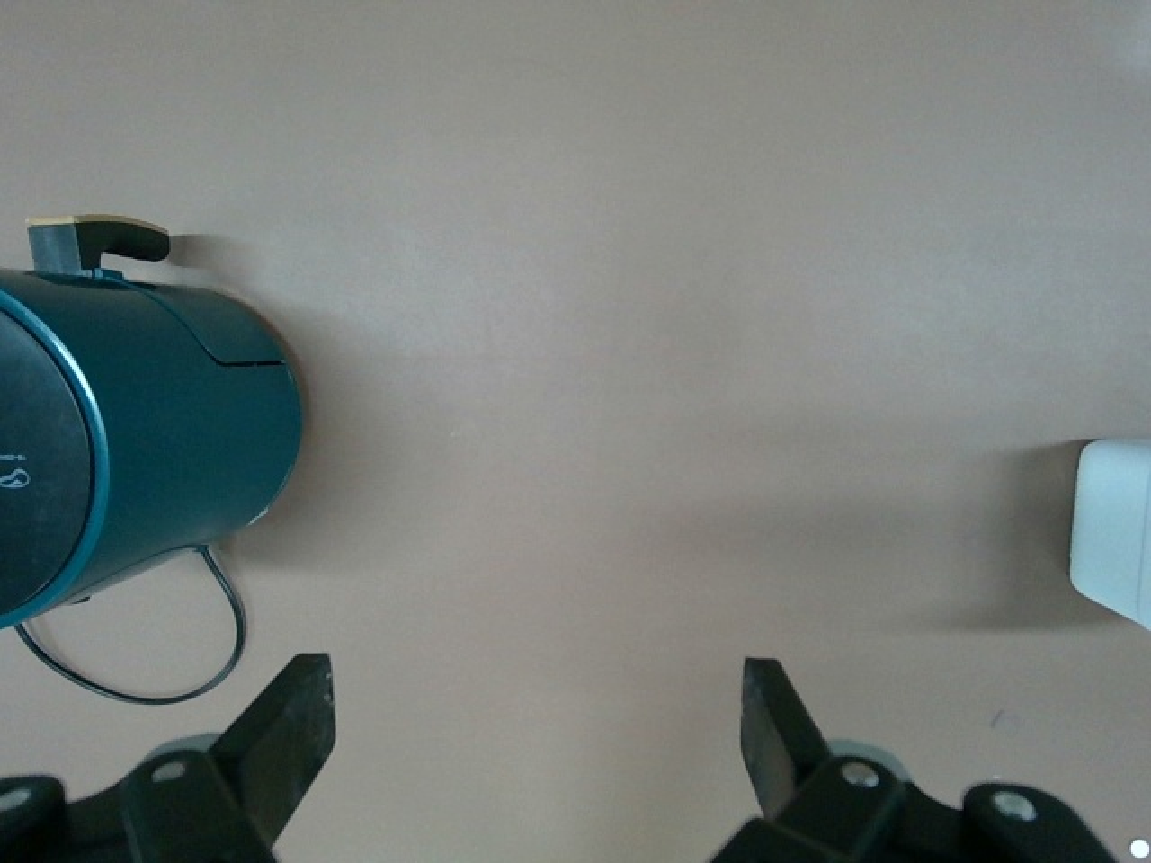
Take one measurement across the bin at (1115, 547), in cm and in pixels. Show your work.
True size ~ 13.9 cm
Opposite edges: (1109, 441), (1109, 608)
Size in pixels = 608 - 441 = 167 px
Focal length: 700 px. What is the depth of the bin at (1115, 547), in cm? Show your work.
Distance = focal length * true size / size in pixels = 700 * 13.9 / 167 = 58.3 cm
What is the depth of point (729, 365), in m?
0.618
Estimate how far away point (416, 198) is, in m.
0.611
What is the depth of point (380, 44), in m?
0.597
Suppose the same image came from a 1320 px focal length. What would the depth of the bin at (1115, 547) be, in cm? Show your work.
Distance = focal length * true size / size in pixels = 1320 * 13.9 / 167 = 109.9 cm
